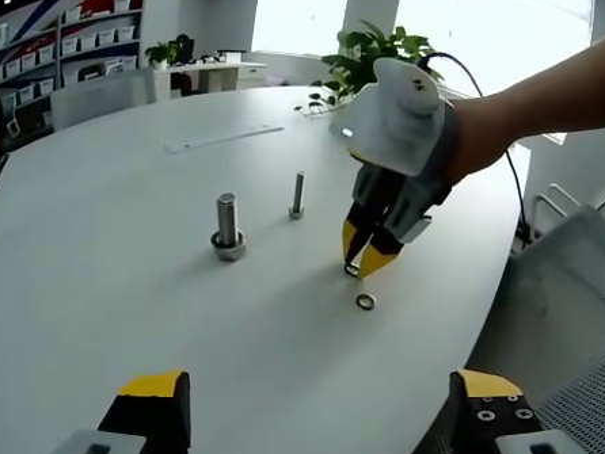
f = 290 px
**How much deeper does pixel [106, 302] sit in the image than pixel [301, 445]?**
Around 7.1 centimetres.

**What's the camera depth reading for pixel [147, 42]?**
Around 376.3 centimetres.

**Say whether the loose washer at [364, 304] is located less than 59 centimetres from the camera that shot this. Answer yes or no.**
Yes.

